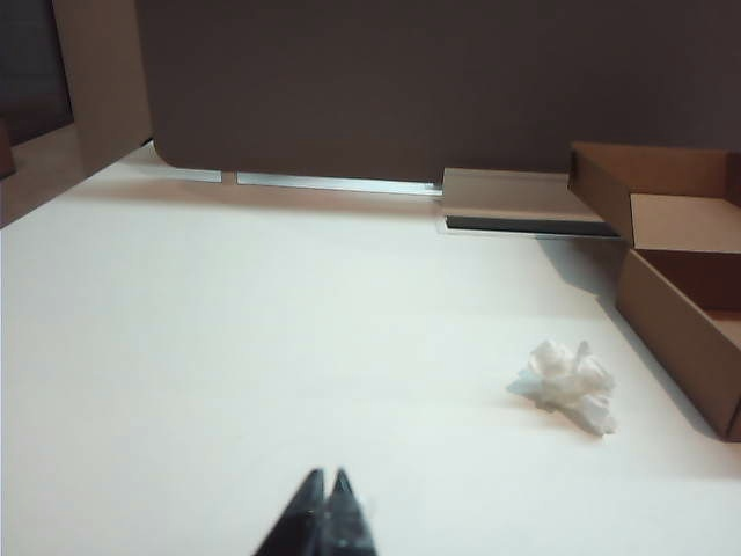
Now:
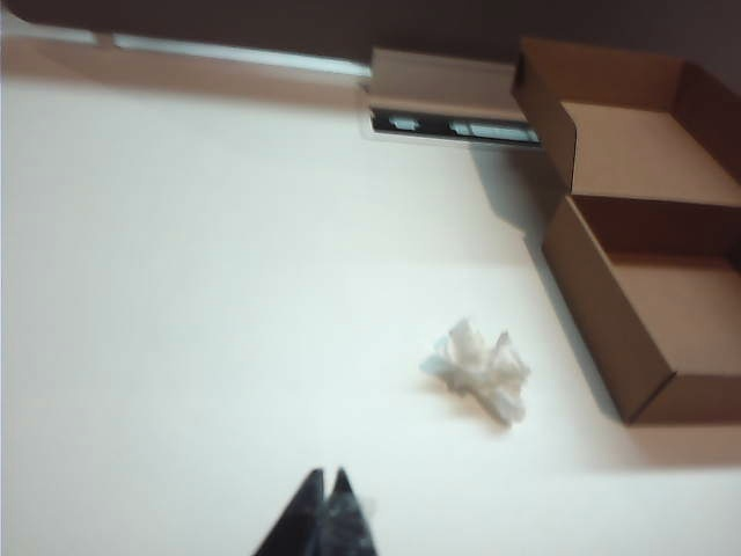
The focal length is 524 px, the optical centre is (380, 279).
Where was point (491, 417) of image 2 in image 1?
[581, 429]
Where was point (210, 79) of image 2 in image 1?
[311, 201]
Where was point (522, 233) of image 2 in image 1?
[595, 295]
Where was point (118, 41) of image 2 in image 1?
[239, 179]
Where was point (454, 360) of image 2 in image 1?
[538, 373]
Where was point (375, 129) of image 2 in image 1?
[450, 228]
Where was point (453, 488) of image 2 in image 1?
[548, 481]
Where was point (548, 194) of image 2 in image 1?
[616, 268]
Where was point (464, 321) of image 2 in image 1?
[545, 341]
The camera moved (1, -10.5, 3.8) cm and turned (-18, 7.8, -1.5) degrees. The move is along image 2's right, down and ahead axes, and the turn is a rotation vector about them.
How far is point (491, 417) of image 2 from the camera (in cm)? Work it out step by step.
Match in image 1: (581, 429)
Lens distortion: small
Without the rotation = (581, 429) rotated by (18, -7.8, 1.5) degrees = (495, 262)
Shift in y = 262 − 417 = -155 px
Pixels from centre = 262 − 279 = -17 px
Depth = (focal length × move down − pixels from centre × move ahead) ÷ shift = (524 × (-10.5) − (-17) × 3.8) ÷ (-155) = (-5502 − (-64.6)) ÷ (-155) = -5437.4 ÷ (-155) = 35.1 cm
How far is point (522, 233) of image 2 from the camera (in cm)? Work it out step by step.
Match in image 1: (595, 295)
Lens distortion: small
Without the rotation = (595, 295) rotated by (18, -7.8, 1.5) degrees = (523, 134)
Shift in y = 134 − 233 = -99 px
Pixels from centre = 134 − 279 = -145 px
Depth = (focal length × move down − pixels from centre × move ahead) ÷ shift = (524 × (-10.5) − (-145) × 3.8) ÷ (-99) = (-5502 − (-551)) ÷ (-99) = -4951 ÷ (-99) = 50.0 cm
